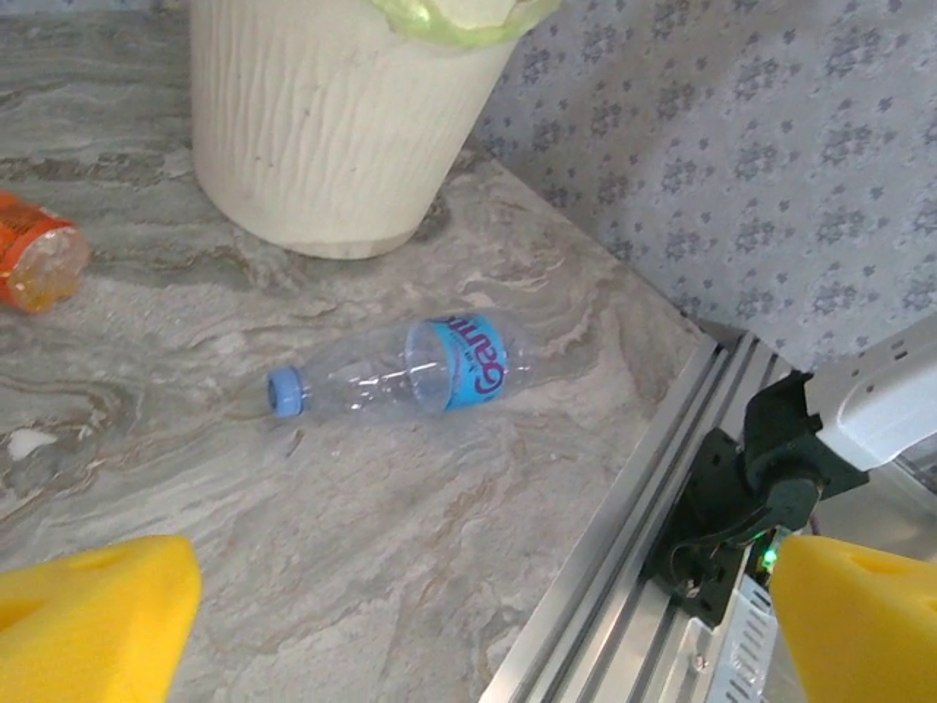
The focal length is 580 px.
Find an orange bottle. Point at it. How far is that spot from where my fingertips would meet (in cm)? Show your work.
Where the fingertips would meet: at (483, 568), depth ≈ 9.3 cm
Orange bottle: at (37, 257), depth ≈ 34.0 cm
Ahead = object depth - fingertip depth = 34.0 - 9.3 = 24.7 cm
Right of the fingertips ≈ -26.4 cm
Down from the fingertips ≈ -9.2 cm
Total distance = √(ahead² + right² + down²) = √(24.7² + (-26.4)² + (-9.2)²) = 37.3 cm
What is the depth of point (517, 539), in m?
0.415
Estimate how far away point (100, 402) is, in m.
0.353
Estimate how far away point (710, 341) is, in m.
0.696
